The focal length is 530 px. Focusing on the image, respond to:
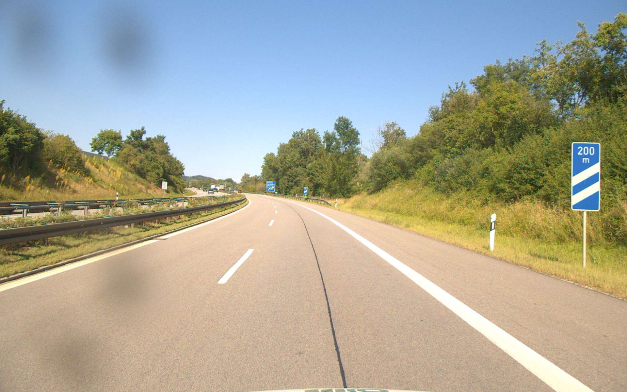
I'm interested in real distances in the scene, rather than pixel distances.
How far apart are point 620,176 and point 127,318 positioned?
54.4ft

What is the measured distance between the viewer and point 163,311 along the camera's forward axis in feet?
23.1

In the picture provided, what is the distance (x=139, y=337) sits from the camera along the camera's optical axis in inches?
224

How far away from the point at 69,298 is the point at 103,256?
5.57 meters

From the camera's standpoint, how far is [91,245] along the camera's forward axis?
45.3 feet

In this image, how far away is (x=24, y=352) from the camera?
16.8 feet

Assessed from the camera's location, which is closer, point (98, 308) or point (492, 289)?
point (98, 308)

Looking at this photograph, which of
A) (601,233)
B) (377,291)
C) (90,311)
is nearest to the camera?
(90,311)

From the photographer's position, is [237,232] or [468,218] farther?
[468,218]

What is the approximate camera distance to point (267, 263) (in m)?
12.0

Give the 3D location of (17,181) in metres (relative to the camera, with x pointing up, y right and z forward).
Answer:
(0.96, -26.73, 46.76)

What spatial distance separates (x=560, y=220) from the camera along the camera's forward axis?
18.9m

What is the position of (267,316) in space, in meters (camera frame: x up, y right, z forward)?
(-1.49, -0.65, 6.70)

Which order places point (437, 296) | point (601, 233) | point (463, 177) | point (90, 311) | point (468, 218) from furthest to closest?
1. point (463, 177)
2. point (468, 218)
3. point (601, 233)
4. point (437, 296)
5. point (90, 311)

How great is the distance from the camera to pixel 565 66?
1110 inches

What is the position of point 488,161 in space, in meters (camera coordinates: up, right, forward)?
(1.77, 9.93, 30.93)

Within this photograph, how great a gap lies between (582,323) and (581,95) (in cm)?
2563

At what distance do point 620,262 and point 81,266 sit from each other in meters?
12.8

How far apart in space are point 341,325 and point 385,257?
6.83 m

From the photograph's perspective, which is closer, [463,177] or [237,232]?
[237,232]

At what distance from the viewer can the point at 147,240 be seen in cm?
1777

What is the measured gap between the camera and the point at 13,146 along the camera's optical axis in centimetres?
4730

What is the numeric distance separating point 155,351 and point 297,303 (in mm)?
2592
